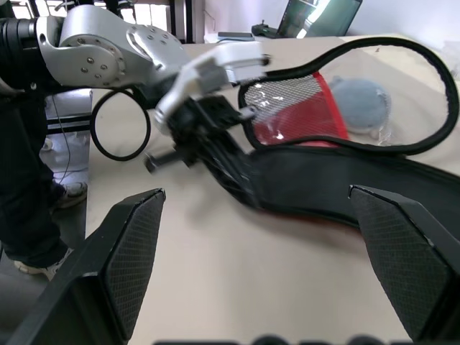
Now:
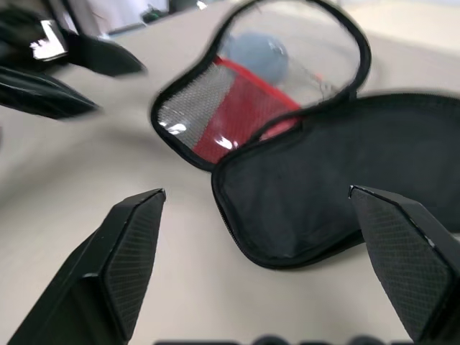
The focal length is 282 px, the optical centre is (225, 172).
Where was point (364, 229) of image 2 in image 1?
on the gripper
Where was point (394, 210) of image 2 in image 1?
on the gripper
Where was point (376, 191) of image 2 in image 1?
on the gripper
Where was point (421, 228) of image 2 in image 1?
on the gripper
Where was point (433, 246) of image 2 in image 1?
on the gripper
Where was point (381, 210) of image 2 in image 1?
on the gripper
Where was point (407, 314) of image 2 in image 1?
on the gripper
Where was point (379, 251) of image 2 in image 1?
on the gripper
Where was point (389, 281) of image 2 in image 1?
on the gripper
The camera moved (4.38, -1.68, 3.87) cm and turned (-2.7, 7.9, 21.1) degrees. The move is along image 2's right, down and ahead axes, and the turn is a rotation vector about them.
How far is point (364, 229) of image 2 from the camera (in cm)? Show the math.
In image 1: it moves with the camera, so can't triangulate
Depth by eye ≈ 9.7 cm
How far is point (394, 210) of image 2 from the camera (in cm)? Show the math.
In image 1: it moves with the camera, so can't triangulate
Depth by eye ≈ 7.7 cm
